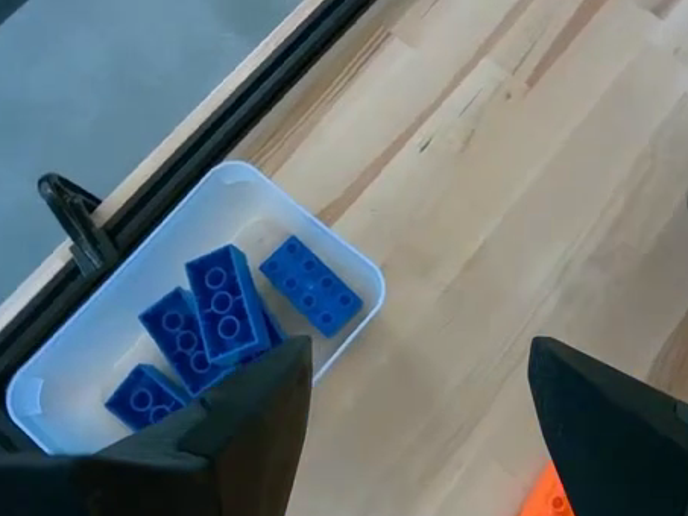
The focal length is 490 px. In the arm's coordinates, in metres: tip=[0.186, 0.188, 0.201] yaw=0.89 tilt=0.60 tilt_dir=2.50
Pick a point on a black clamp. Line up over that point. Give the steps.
Black clamp: at (72, 202)
Going straight down, the gripper lands at: (412, 389)
Error right in the image ≈ -0.223 m
Error up in the image ≈ 0.119 m
Image right, in the arm's axes = (cos(yaw), sin(yaw)) = (cos(0.89), sin(0.89)) = (0.629, 0.777)
Image up, in the arm's axes = (-sin(yaw), cos(yaw)) = (-0.777, 0.629)
Move = error right × image right + error up × image up = -0.223 × (0.629, 0.777) + 0.119 × (-0.777, 0.629) = (-0.233, -0.098) m
Goal = tip + move = (0.186, 0.188) + (-0.233, -0.098) = (-0.047, 0.090) m
Distance to move = √((-0.233)² + (-0.098)²) = 0.253 m
Already lined up (within 0.02 m)? 0.253 ≥ 0.02, so no
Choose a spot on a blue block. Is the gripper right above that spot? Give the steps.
Blue block: at (306, 280)
Going straight down, the gripper lands at: (412, 389)
Error right in the image ≈ -0.068 m
Error up in the image ≈ 0.068 m
Image right, in the arm's axes = (cos(yaw), sin(yaw)) = (cos(0.89), sin(0.89)) = (0.629, 0.777)
Image up, in the arm's axes = (-sin(yaw), cos(yaw)) = (-0.777, 0.629)
Move = error right × image right + error up × image up = -0.068 × (0.629, 0.777) + 0.068 × (-0.777, 0.629) = (-0.096, -0.010) m
Goal = tip + move = (0.186, 0.188) + (-0.096, -0.010) = (0.090, 0.178) m
Distance to move = √((-0.096)² + (-0.010)²) = 0.097 m
Lined up (within 0.02 m)? 0.097 ≥ 0.02, so no
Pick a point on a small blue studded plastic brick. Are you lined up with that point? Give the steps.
Small blue studded plastic brick: at (220, 280)
Going straight down, the gripper lands at: (412, 389)
Error right in the image ≈ -0.118 m
Error up in the image ≈ 0.065 m
Image right, in the arm's axes = (cos(yaw), sin(yaw)) = (cos(0.89), sin(0.89)) = (0.629, 0.777)
Image up, in the arm's axes = (-sin(yaw), cos(yaw)) = (-0.777, 0.629)
Move = error right × image right + error up × image up = -0.118 × (0.629, 0.777) + 0.065 × (-0.777, 0.629) = (-0.125, -0.051) m
Goal = tip + move = (0.186, 0.188) + (-0.125, -0.051) = (0.061, 0.137) m
Distance to move = √((-0.125)² + (-0.051)²) = 0.135 m
Lined up (within 0.02 m)? 0.135 ≥ 0.02, so no
